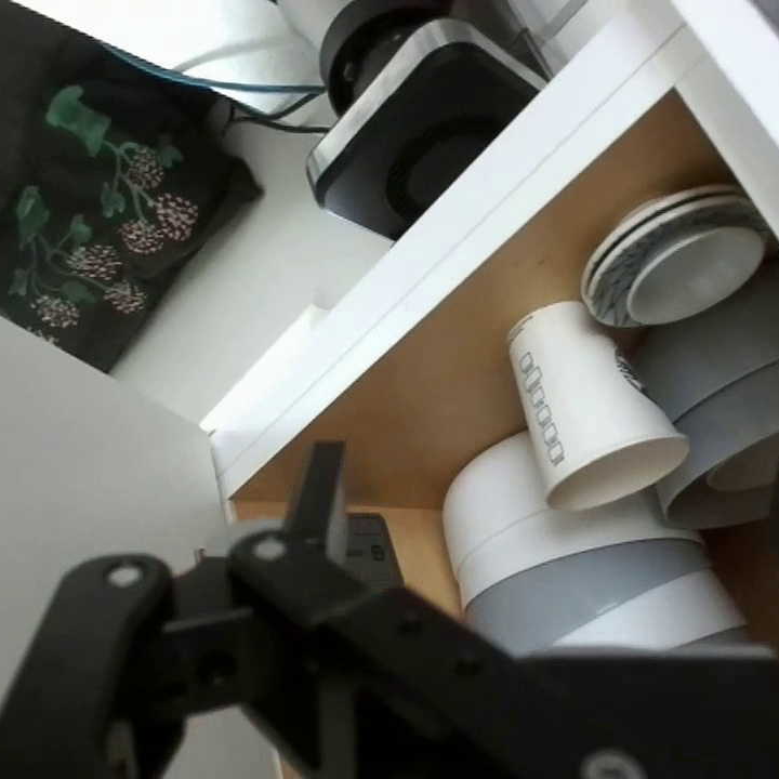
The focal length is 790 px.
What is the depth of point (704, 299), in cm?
40.1
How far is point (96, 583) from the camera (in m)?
0.104
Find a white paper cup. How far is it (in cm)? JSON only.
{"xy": [609, 445], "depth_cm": 37.4}
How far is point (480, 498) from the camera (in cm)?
56.0
